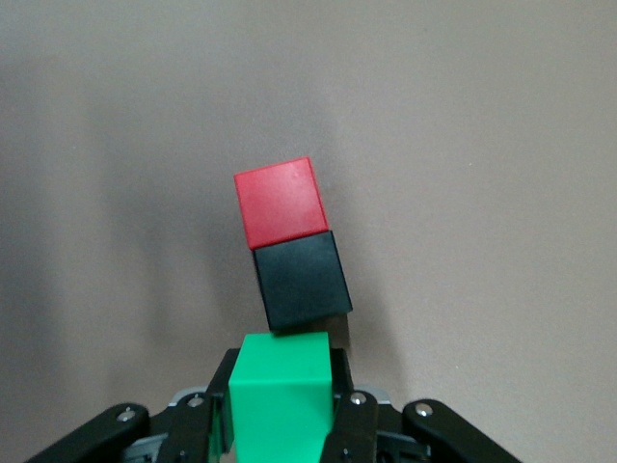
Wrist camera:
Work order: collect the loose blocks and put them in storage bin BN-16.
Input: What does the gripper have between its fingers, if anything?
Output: It has a bright green block between its fingers.
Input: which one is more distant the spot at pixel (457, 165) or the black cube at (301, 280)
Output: The spot at pixel (457, 165).
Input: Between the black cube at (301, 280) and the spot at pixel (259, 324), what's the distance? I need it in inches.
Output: 1.9 in.
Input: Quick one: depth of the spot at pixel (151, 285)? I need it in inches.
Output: 7.4 in.
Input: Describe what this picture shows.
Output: A black robot gripper holds a green block near a red block and a black block that sit against each other on a plain grey surface.
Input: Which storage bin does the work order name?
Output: Bin BN-16
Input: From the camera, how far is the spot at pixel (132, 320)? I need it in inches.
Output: 7.2 in.
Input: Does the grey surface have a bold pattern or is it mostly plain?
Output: The grey surface is mostly plain, with soft shadows across it.
